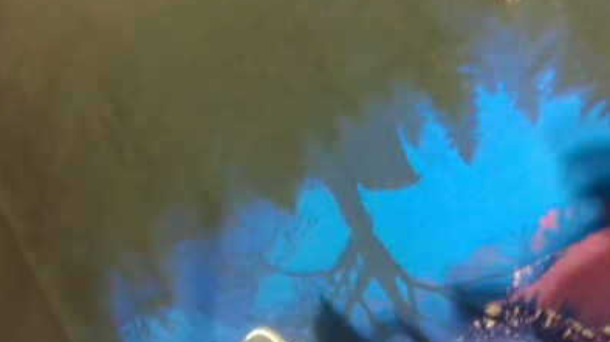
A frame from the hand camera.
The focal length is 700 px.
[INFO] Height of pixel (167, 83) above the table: 0.0 inches
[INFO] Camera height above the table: 14.6 inches
